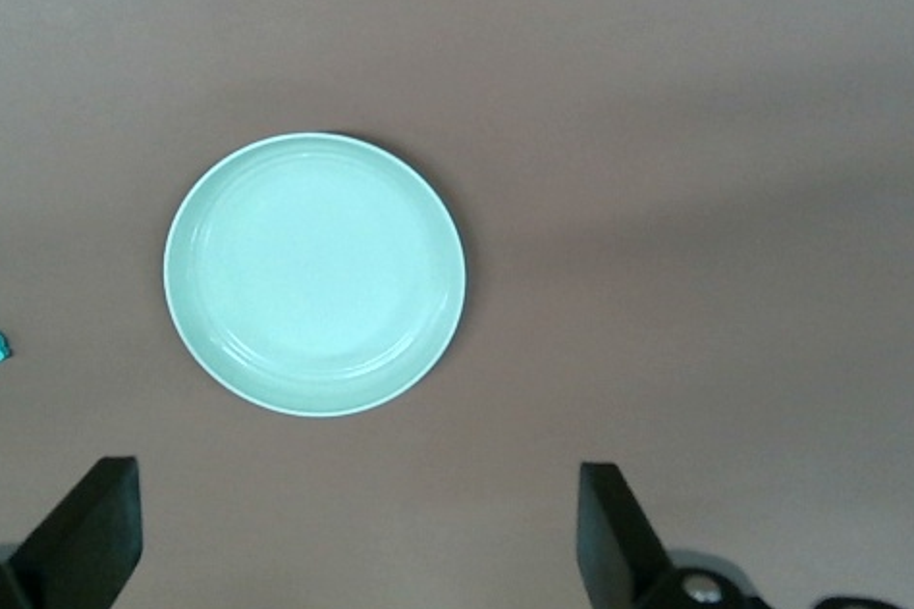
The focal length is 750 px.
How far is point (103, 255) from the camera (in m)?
0.514
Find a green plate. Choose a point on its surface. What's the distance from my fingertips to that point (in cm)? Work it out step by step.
Where the fingertips would meet: at (366, 478), depth: about 16.4 cm
Green plate: at (317, 276), depth: about 51.4 cm
Forward = object depth - fingertip depth = 51.4 - 16.4 = 35.0 cm
Right of the fingertips: about -5.7 cm
Down from the fingertips: about -1.2 cm
Straight-line distance = sqrt(forward^2 + right^2 + down^2) = sqrt(35.0^2 + (-5.7)^2 + (-1.2)^2) = 35.5 cm
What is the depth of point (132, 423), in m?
0.547
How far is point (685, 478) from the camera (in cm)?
55.6
